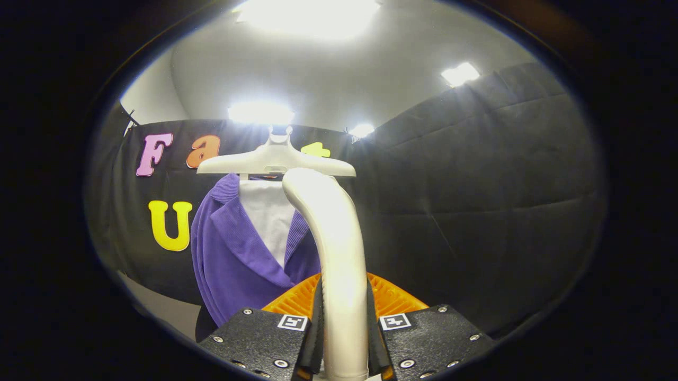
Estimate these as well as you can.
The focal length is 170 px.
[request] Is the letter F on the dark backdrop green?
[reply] No, the letter F is pink.
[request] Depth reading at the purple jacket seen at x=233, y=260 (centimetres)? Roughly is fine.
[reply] 26 cm.
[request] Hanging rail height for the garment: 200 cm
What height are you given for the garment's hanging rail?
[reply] The hanging rail height is given as 200 cm.
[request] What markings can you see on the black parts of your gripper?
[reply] There are small square black-and-white markers on them.
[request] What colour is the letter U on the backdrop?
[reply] Yellow
